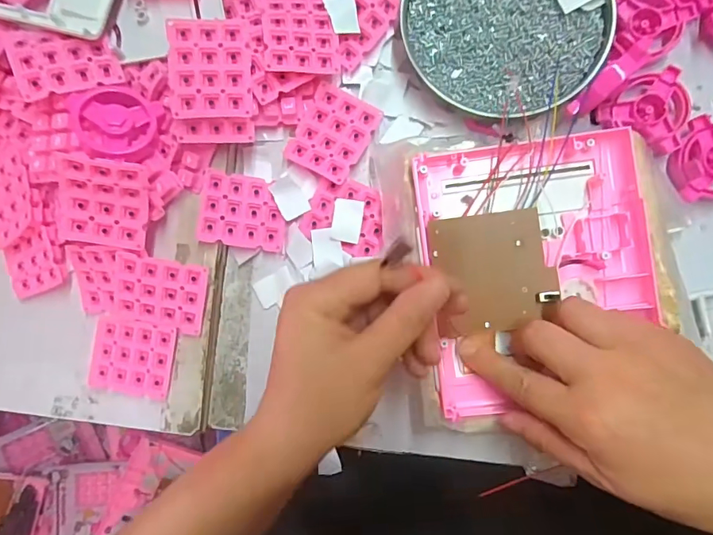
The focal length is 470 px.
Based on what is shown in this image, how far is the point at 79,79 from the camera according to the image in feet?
0.976

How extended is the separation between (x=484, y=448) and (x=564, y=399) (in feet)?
0.333

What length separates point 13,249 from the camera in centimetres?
33.9

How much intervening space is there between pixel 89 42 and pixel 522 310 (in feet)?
1.058

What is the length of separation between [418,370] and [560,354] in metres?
0.074

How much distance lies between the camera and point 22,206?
1.058 ft

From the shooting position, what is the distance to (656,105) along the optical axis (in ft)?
1.016

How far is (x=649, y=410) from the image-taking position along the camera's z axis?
21.9 cm

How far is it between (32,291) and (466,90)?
0.341 m

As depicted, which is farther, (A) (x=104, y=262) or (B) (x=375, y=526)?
(B) (x=375, y=526)

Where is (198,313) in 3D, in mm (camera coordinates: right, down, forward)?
(-108, 31, 320)

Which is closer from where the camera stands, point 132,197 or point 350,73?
point 132,197

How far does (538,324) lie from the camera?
0.837 ft

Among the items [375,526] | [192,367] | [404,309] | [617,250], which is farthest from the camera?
[375,526]

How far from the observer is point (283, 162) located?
332 millimetres

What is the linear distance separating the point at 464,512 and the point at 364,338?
269mm

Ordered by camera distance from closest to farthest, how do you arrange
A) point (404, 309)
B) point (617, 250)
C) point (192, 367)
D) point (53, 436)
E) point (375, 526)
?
point (404, 309) < point (617, 250) < point (192, 367) < point (375, 526) < point (53, 436)

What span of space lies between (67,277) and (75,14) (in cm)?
17.5

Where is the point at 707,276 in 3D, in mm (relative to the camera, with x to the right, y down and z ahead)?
(237, 6, 316)

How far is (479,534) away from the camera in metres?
0.400

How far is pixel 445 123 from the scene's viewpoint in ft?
1.094

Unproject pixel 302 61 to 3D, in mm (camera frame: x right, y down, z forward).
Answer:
(-36, -137, 312)

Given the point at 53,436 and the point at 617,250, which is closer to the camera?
the point at 617,250
